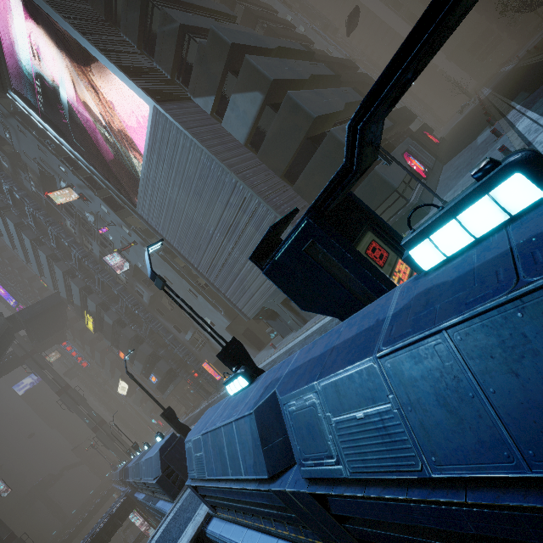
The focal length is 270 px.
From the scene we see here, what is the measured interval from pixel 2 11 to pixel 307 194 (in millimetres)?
46597

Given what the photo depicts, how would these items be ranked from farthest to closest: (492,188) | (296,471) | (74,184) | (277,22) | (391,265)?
(277,22) → (74,184) → (391,265) → (296,471) → (492,188)

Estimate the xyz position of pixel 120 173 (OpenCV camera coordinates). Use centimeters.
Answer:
(-1395, -902, 2500)

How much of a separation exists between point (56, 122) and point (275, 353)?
26351 millimetres

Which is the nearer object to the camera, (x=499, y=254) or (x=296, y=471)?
(x=499, y=254)

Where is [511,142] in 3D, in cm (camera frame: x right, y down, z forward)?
(988, -530, 1120)

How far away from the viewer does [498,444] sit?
1.69 m

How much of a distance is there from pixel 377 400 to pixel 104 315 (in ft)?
126

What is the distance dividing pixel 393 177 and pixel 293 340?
11.2 m

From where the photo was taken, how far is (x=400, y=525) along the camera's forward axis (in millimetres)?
2660

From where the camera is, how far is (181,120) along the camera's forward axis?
1534 centimetres

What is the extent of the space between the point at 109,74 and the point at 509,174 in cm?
4076

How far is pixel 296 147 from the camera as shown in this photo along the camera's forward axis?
15258 mm

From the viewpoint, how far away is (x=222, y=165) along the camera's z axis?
14617 mm

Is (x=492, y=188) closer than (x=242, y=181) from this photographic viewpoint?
Yes

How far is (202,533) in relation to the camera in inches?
318

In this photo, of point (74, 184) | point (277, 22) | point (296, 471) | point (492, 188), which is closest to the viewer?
point (492, 188)

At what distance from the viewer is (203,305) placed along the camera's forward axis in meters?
26.1

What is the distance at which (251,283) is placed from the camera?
18.5 meters

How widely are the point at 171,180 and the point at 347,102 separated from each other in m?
12.9

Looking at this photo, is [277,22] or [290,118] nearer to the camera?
[290,118]

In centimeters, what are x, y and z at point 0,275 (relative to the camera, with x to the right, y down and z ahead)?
(-5495, 77, 5503)

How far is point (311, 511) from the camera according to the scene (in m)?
3.48
